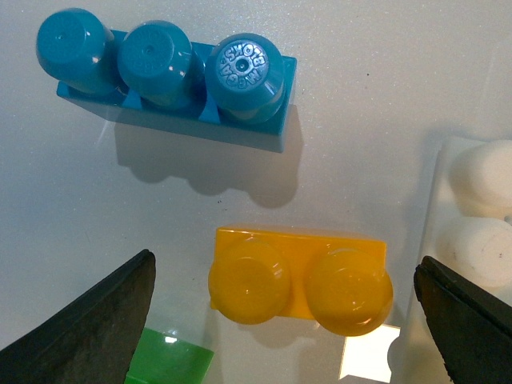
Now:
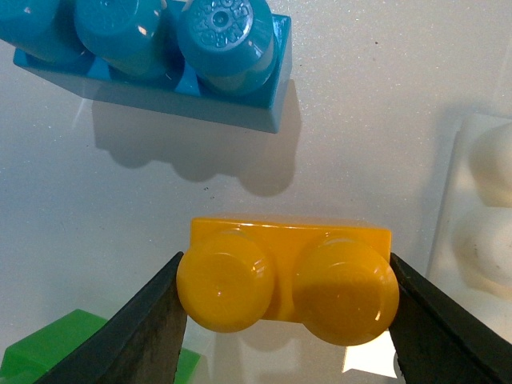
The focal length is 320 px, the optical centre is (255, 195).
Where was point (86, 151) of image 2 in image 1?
[108, 168]
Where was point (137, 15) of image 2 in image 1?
[172, 61]
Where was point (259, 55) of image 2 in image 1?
[273, 93]
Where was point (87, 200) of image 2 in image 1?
[110, 212]
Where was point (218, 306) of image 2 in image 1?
[241, 300]
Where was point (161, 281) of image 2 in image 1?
on the gripper
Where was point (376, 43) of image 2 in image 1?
[367, 74]
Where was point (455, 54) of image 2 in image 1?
[436, 84]
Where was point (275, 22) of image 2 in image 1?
[284, 63]
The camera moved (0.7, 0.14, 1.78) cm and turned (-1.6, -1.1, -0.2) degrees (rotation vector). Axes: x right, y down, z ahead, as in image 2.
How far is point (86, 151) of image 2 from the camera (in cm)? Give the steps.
Same point in image 1: (108, 168)
Lens distortion: small
With the camera's turn undone = (108, 168) rotated by (1.6, 1.1, 0.2) degrees = (115, 159)
Parallax in x = 115 - 86 = 29 px
Pixels from centre = 115 - 255 = -140 px
Depth = (focal length · move right - pixels from centre · move ahead) / parallax = (320 · 0.7 - (-140) · 1.78) / 29 = (224 - (-249.2)) / 29 = 473.2 / 29 = 16.3 cm
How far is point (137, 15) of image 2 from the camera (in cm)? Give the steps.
Same point in image 1: (172, 61)
Lens distortion: small
With the camera's turn undone = (172, 61) rotated by (1.6, 1.1, 0.2) degrees = (178, 51)
Parallax in x = 178 - 137 = 41 px
Pixels from centre = 178 - 255 = -77 px
Depth = (focal length · move right - pixels from centre · move ahead) / parallax = (320 · 0.7 - (-77) · 1.78) / 41 = (224 - (-137.06)) / 41 = 361.06 / 41 = 8.8 cm
